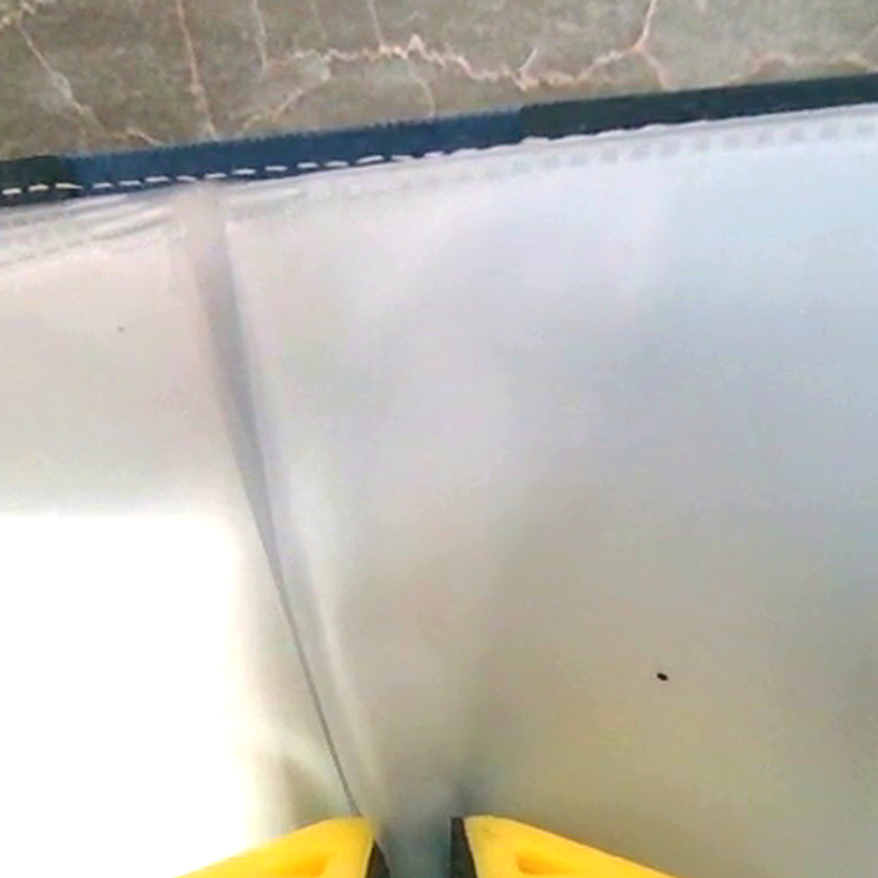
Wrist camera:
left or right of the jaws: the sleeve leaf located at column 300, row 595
Left.

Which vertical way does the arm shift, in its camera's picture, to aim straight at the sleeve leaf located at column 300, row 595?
Up.

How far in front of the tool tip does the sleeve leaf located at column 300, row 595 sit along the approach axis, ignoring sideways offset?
0.6 cm.

